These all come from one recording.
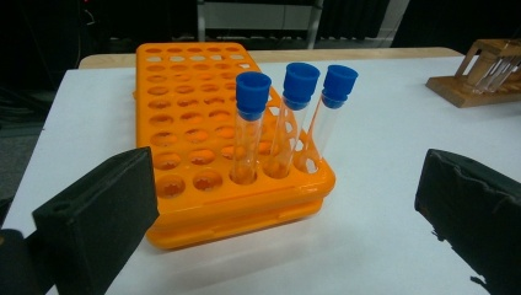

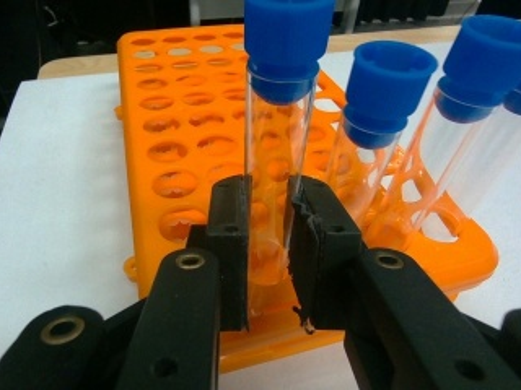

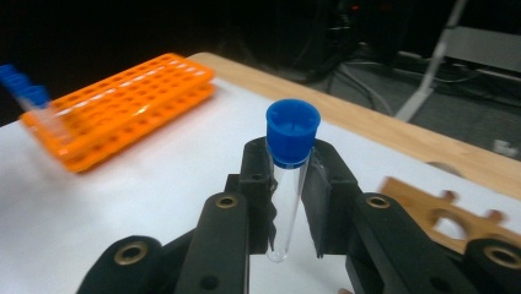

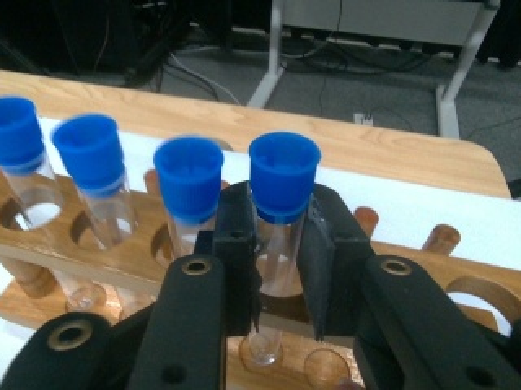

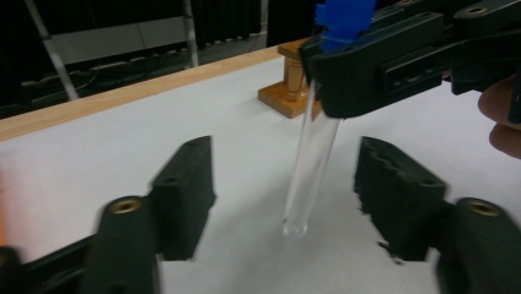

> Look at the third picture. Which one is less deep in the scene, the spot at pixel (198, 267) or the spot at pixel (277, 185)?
the spot at pixel (198, 267)
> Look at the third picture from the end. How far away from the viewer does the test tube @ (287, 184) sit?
roughly 8.7 cm
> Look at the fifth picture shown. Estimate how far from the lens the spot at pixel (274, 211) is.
roughly 23.1 cm
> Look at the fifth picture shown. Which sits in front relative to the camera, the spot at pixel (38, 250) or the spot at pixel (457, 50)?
the spot at pixel (457, 50)
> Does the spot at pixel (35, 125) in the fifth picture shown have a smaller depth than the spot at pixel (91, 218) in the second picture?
no
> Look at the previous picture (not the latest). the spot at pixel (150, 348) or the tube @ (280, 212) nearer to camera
the spot at pixel (150, 348)
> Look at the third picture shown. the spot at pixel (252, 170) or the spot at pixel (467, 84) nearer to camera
the spot at pixel (252, 170)
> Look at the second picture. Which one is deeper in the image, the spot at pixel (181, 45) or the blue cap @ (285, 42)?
the spot at pixel (181, 45)
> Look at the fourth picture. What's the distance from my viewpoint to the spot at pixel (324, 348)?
roughly 16.2 cm
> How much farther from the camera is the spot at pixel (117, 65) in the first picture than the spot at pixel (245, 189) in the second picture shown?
31.6 cm
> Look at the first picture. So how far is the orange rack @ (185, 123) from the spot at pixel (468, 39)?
roughly 144.4 cm
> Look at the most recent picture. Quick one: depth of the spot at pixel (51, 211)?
roughly 22.3 cm
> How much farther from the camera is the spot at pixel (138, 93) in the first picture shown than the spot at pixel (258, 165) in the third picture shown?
14.4 cm
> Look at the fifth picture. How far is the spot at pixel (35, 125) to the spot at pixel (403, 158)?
roughly 43.7 cm
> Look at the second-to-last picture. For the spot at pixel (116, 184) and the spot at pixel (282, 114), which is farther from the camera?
the spot at pixel (282, 114)
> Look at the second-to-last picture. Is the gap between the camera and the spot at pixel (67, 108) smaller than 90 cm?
yes
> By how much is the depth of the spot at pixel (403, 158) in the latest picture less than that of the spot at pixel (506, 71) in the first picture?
30.8 cm
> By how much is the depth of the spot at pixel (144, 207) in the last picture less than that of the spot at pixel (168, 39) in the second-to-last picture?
166.6 cm
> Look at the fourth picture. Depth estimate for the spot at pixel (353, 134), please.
roughly 33.9 cm
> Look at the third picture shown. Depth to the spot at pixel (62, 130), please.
roughly 29.8 cm
